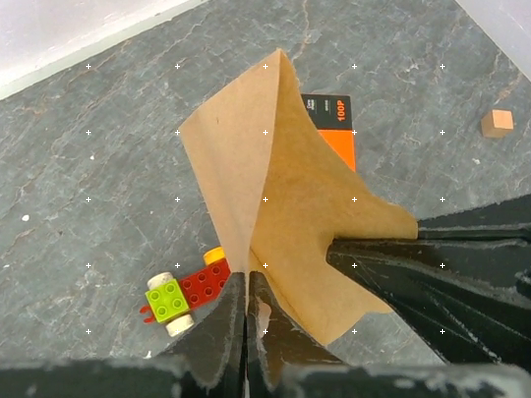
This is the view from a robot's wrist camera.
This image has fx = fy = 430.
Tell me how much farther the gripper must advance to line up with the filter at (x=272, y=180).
20 millimeters
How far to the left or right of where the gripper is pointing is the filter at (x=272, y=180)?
9 millimeters right
